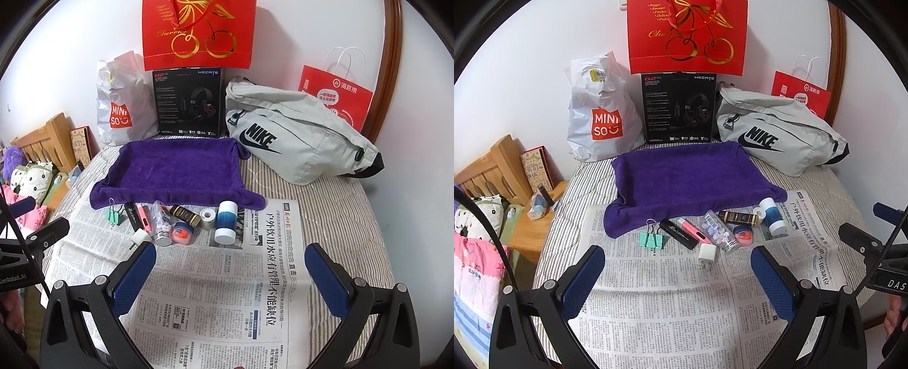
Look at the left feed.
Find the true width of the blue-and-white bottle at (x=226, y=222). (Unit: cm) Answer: About 3.6 cm, judging by the image.
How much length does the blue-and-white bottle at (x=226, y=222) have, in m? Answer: I'd say 0.081 m.
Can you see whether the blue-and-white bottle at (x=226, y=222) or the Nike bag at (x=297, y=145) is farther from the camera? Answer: The Nike bag is the more distant one.
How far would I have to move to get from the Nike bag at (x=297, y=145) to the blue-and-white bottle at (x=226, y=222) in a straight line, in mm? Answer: My estimate is 224 mm.
